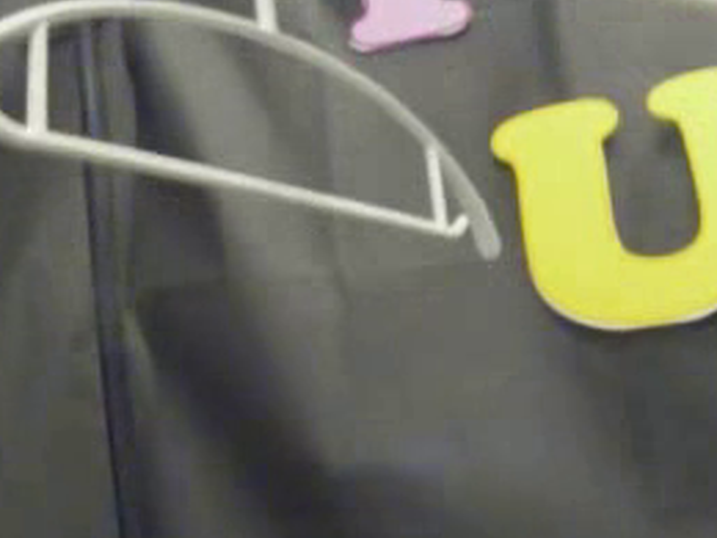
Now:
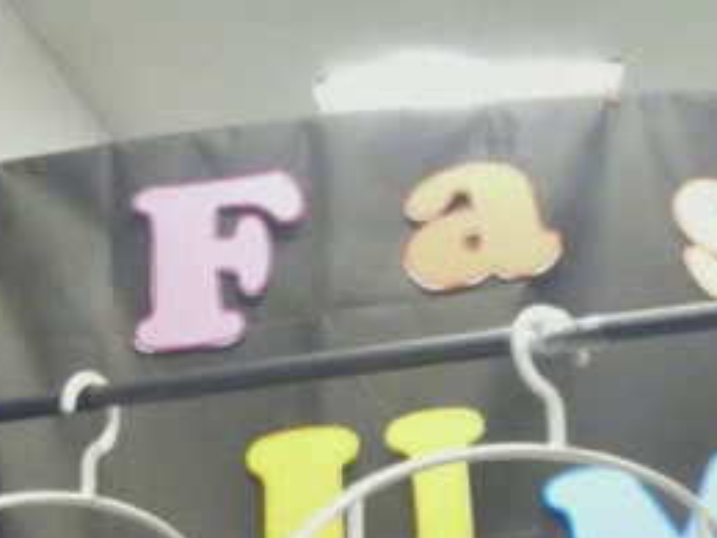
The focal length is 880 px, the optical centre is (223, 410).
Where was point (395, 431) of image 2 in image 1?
[658, 98]
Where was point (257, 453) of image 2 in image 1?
[503, 137]
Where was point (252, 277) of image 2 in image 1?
out of view
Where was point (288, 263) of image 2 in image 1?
out of view
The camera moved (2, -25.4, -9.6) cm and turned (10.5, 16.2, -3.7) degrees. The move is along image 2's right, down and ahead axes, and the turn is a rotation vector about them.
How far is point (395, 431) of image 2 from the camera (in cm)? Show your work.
Match in image 1: (658, 98)
Lens distortion: too large to triangulate
Estimated depth ≈ 115.4 cm
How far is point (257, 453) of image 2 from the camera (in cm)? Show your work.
Match in image 1: (503, 137)
Lens distortion: too large to triangulate
Estimated depth ≈ 120.5 cm
